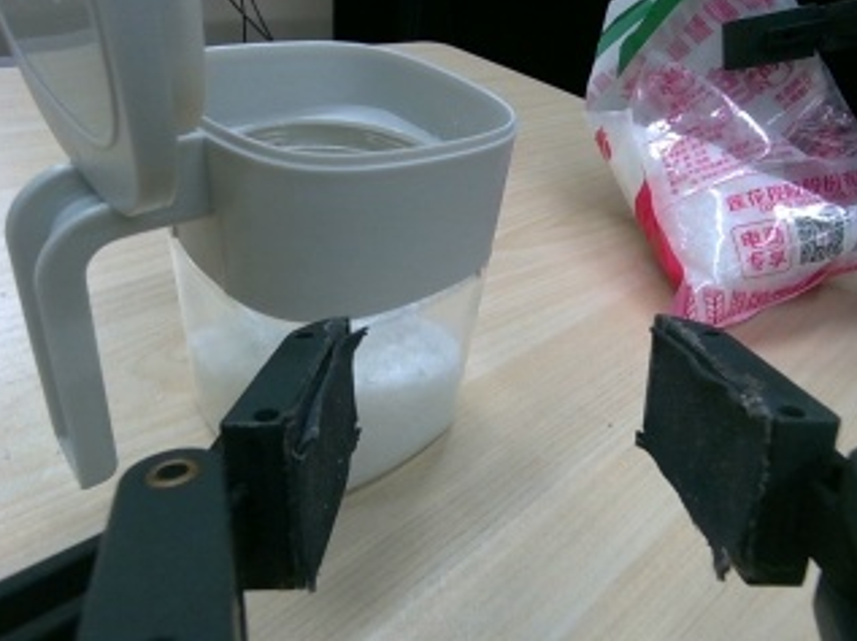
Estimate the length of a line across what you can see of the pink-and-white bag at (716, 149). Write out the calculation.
Actual size ~ 11.3 cm
Endpoints: (626, 191), (839, 93)
Size in pixels = sqrt((839 - 626)**2 + (191 - 93)**2) = 234 px
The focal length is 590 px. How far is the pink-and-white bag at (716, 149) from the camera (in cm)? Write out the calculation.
Depth = focal length * actual size / size in pixels = 590 * 11.3 / 234 = 28.5 cm
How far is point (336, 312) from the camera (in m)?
0.124
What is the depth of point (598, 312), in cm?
26.8
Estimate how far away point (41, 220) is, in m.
0.113
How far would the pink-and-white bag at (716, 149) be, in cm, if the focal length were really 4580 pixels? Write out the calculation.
Depth = focal length * actual size / size in pixels = 4580 * 11.3 / 234 = 221.2 cm
